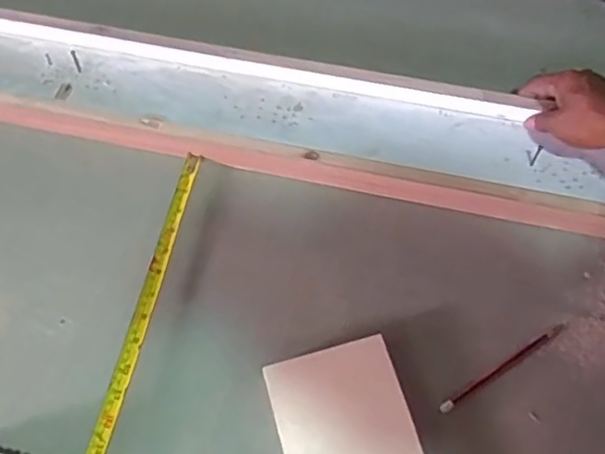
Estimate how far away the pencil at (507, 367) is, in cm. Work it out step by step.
Edge pixels: (440, 411), (565, 325)
Actual size across the line of sight ≈ 14.8 cm
Apparent size = sqrt((565 - 440)^2 + (411 - 325)^2) = 152 px
Focal length ≈ 630 px
Depth = focal length * actual size / apparent size = 630 * 14.8 / 152 = 61.3 cm
